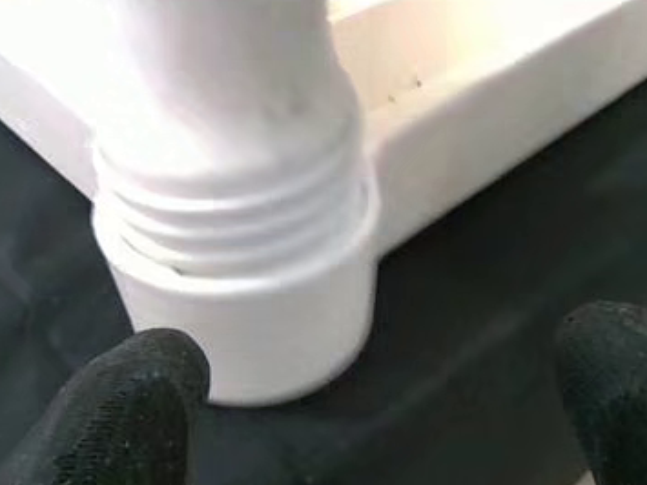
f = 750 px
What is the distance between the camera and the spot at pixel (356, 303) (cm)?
17 centimeters or so.
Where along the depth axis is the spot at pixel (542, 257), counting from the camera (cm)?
Approximately 22 centimeters.
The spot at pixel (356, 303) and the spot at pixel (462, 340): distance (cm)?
~4 centimeters
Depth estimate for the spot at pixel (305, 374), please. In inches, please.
I'd say 7 inches.
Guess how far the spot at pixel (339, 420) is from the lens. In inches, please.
Maybe 7 inches.
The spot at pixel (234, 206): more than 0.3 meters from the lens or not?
No
